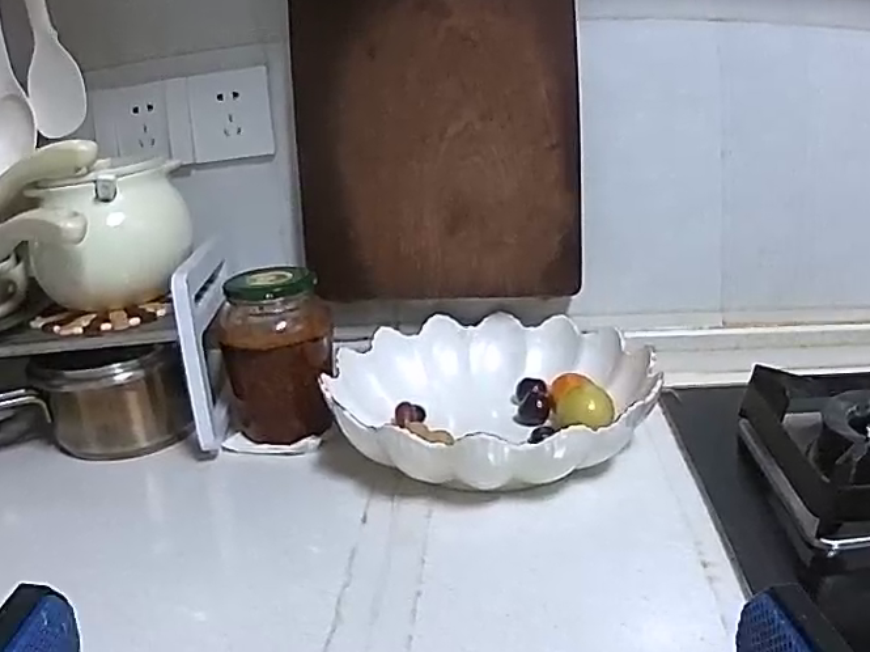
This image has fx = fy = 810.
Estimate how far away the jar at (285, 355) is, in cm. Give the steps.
Actual size ≈ 9.5 cm
Edge pixels: (222, 362), (331, 350)
Apparent size = √((331 − 222)² + (362 − 350)²) = 110 px
Depth = focal length × actual size / apparent size = 810 × 9.5 / 110 = 70.0 cm
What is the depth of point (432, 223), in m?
0.75
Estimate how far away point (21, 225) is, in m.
0.60
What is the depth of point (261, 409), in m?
0.70
